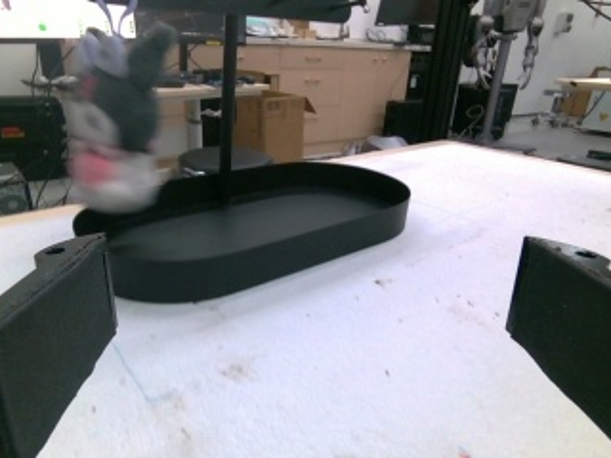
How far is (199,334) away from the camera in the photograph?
0.747 ft

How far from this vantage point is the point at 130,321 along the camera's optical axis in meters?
0.233

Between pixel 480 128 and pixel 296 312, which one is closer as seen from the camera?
pixel 296 312

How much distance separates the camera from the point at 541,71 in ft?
14.584

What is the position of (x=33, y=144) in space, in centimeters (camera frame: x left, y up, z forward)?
(155.0, 48.5, 222.2)

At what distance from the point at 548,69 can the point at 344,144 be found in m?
2.534

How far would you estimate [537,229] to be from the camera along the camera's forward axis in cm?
40.4

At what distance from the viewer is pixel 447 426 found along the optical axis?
18.5 cm

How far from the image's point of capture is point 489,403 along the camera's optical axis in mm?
200

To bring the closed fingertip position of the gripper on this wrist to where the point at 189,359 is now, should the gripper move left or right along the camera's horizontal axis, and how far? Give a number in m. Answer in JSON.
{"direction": "left", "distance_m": 0.059}

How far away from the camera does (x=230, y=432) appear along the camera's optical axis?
171 millimetres

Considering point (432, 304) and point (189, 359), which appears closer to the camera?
point (189, 359)

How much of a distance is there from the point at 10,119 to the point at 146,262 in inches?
98.65

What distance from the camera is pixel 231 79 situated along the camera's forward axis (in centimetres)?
36.1

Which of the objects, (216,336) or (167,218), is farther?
(167,218)

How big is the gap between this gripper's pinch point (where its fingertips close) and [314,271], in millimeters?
190

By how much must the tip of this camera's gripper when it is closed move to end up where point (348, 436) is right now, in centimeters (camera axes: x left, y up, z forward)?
(-1.8, -7.9, 6.2)

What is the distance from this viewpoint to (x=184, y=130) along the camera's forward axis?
7.304 ft

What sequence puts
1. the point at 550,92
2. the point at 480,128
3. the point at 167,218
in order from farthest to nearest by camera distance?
the point at 550,92
the point at 480,128
the point at 167,218

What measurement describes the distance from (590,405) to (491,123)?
4.135 m

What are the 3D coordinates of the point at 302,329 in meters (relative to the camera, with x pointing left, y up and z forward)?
(0.002, -0.058, 0.240)

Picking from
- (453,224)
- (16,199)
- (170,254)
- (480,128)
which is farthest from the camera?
(480,128)

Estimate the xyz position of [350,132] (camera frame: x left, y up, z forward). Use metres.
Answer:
(-0.355, 0.785, 3.419)

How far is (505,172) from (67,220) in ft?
1.796

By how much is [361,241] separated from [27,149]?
252.8 centimetres

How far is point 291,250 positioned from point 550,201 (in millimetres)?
350

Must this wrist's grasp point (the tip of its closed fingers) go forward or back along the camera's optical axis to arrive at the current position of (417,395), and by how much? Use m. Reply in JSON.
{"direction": "forward", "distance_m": 0.086}
